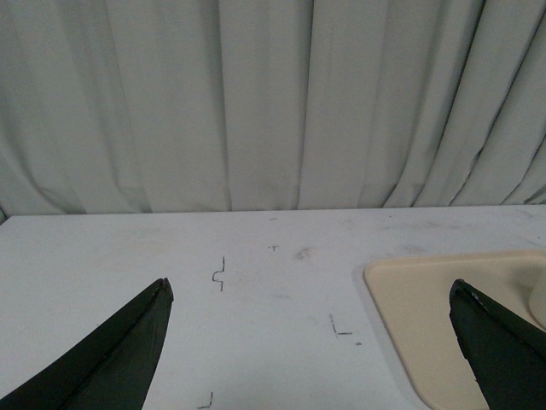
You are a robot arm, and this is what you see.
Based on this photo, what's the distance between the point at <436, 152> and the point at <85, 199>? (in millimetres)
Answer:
605 millimetres
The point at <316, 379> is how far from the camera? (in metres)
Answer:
0.346 metres
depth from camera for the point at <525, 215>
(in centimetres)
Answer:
62.0 centimetres
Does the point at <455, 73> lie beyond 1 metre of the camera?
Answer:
no
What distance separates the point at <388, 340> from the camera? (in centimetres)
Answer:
38.6 centimetres
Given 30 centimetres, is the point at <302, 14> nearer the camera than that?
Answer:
no
